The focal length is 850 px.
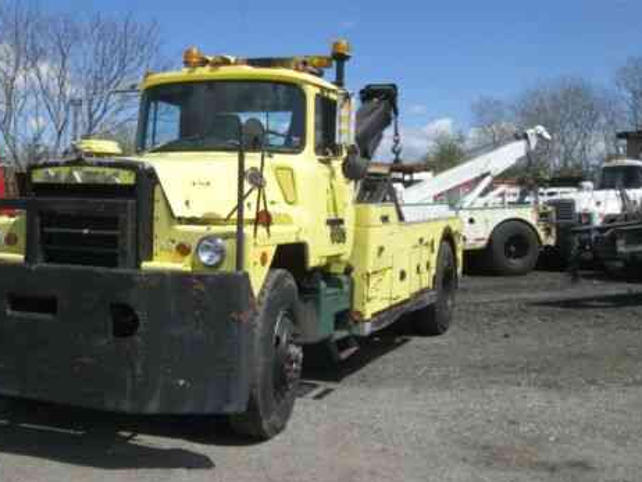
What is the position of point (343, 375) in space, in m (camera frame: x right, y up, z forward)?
(0.20, -1.21, 7.70)

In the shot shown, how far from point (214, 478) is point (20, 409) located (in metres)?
2.19

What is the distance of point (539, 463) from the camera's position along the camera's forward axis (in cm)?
525

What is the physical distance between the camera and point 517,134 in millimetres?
16456

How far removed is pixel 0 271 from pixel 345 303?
2756mm

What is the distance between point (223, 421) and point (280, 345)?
90 centimetres

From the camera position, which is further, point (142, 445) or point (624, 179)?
point (624, 179)

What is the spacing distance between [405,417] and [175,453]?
177 centimetres

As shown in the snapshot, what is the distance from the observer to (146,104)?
689 centimetres

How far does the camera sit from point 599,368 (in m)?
7.82

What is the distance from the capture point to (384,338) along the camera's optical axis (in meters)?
9.68

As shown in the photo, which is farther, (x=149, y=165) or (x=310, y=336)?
(x=310, y=336)

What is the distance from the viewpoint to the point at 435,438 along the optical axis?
5.75 meters

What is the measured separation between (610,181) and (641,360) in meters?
10.8

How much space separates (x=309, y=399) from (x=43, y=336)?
7.97ft

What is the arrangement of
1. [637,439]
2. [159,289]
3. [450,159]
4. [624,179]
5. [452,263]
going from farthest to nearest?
[450,159] > [624,179] > [452,263] > [637,439] > [159,289]

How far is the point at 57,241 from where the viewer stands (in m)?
5.39

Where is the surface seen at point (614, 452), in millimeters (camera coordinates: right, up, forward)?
(1850, -1330, 5481)

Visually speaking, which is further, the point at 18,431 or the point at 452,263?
the point at 452,263

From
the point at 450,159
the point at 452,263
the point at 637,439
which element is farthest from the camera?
the point at 450,159

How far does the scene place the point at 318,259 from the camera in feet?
20.8

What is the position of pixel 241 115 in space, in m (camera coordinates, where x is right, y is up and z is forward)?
(-0.62, 0.97, 6.56)

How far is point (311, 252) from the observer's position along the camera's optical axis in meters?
6.19
